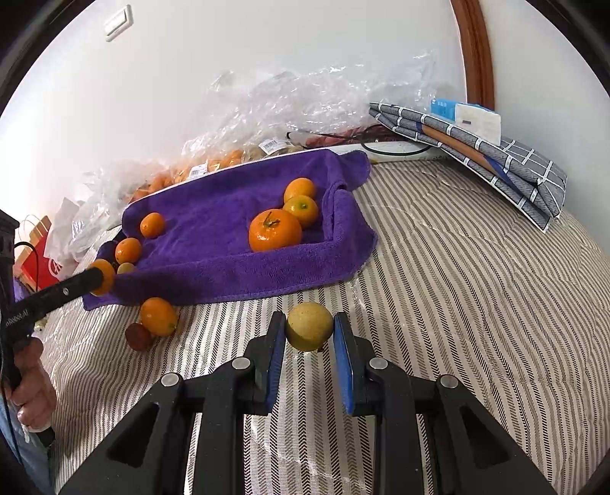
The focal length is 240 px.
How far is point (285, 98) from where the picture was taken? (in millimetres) 374 millimetres.
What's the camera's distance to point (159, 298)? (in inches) 6.5 inches.
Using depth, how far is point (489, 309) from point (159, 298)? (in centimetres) 25.6 centimetres.
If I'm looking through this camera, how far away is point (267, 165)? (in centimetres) 31.3 centimetres.
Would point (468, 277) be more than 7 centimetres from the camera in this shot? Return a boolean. True
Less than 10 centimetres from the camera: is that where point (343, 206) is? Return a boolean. False
